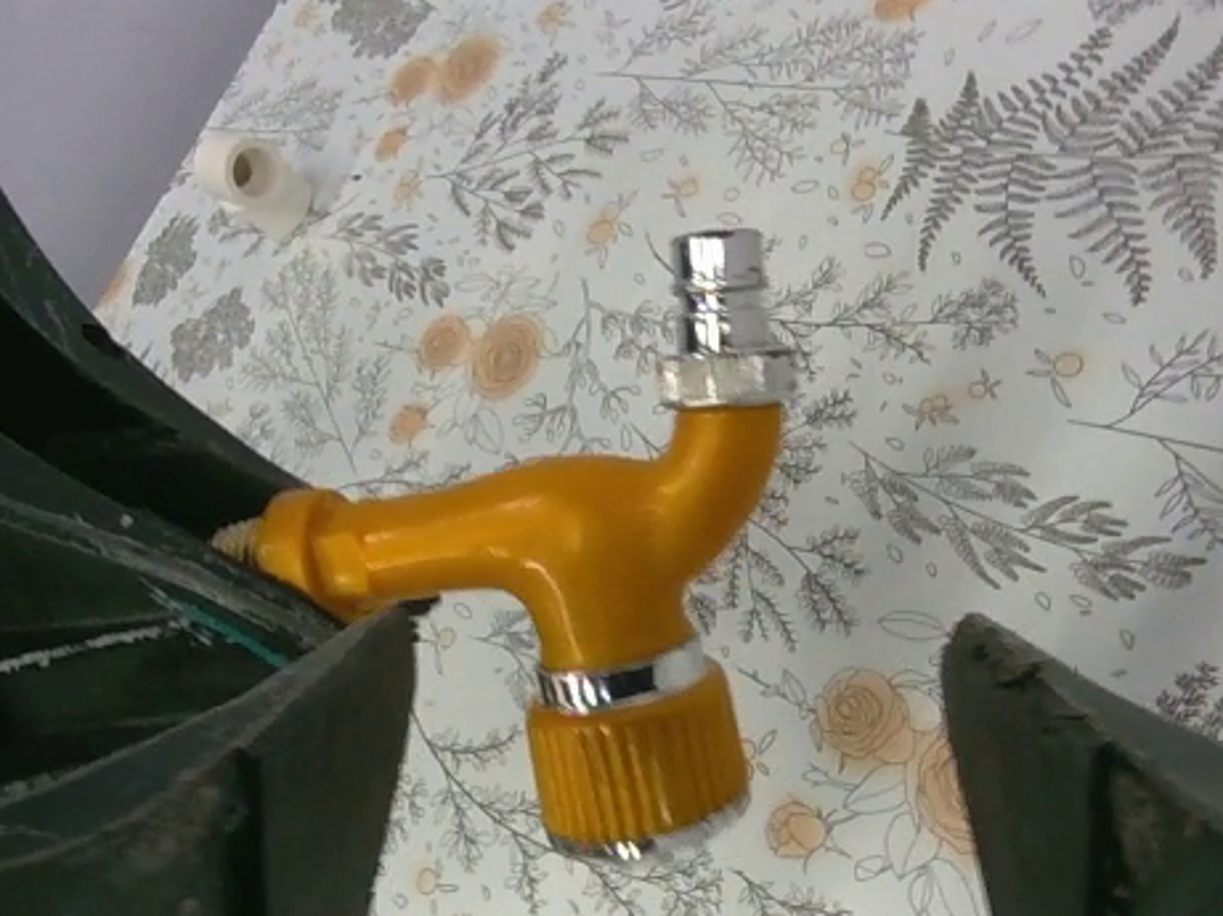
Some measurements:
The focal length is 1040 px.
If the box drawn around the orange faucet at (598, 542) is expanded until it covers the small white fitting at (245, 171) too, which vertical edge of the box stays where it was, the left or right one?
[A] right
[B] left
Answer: [A]
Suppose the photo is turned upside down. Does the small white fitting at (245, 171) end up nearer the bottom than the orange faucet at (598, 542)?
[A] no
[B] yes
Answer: [B]
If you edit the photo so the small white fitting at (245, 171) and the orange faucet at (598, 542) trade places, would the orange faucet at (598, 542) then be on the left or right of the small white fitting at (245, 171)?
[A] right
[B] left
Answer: [B]
